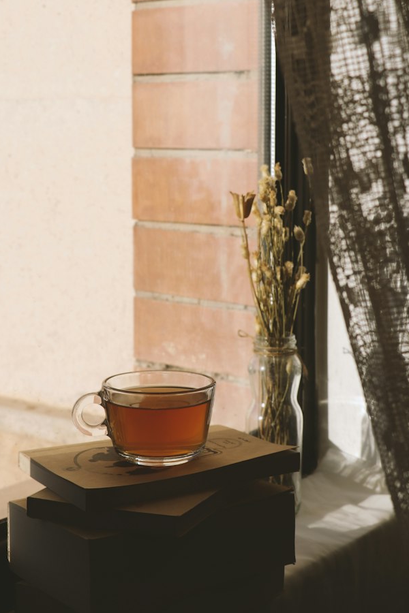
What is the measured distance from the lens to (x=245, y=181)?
3.93 ft

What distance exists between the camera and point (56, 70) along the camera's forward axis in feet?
3.56

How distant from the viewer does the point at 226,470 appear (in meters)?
0.83

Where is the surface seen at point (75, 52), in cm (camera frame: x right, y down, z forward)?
(-16, -31, 111)

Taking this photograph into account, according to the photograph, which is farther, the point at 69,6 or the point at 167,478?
the point at 69,6

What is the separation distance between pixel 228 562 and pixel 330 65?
44 cm

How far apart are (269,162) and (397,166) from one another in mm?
534

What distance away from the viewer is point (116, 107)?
1.17 m

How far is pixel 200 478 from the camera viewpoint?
0.81m

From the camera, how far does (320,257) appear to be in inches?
50.9

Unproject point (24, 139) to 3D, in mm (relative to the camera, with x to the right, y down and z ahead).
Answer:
(-214, -199, 1070)

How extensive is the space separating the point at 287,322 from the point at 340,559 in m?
0.28

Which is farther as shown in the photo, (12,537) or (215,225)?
(215,225)

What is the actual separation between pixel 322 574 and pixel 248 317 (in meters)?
0.36

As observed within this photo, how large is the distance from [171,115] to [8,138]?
243 mm

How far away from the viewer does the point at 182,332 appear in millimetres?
1251

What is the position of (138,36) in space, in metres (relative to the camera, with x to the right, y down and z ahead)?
(-0.09, -0.35, 1.17)

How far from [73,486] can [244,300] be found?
1.64 ft

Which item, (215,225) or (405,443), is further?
(215,225)

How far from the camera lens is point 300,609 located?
0.97 metres

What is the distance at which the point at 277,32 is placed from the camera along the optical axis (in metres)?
0.70

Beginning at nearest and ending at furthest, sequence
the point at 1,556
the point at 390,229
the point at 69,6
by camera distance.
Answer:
1. the point at 390,229
2. the point at 1,556
3. the point at 69,6

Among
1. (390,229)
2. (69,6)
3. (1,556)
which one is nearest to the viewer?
(390,229)
